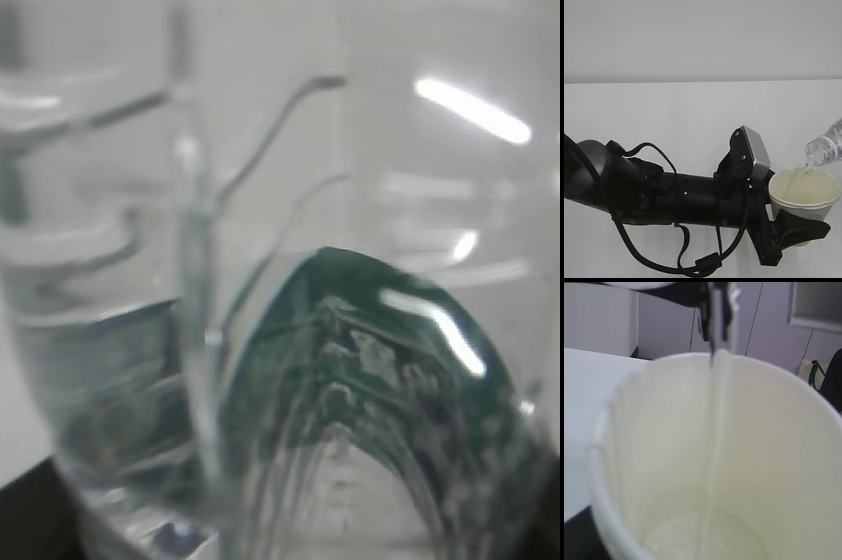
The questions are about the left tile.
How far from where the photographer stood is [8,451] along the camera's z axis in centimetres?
34.7

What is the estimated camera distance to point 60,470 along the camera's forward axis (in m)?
0.08

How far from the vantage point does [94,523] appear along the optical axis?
7.1 centimetres

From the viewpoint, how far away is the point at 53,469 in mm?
81

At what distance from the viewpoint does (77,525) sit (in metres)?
0.07

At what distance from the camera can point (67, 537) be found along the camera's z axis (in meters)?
0.06
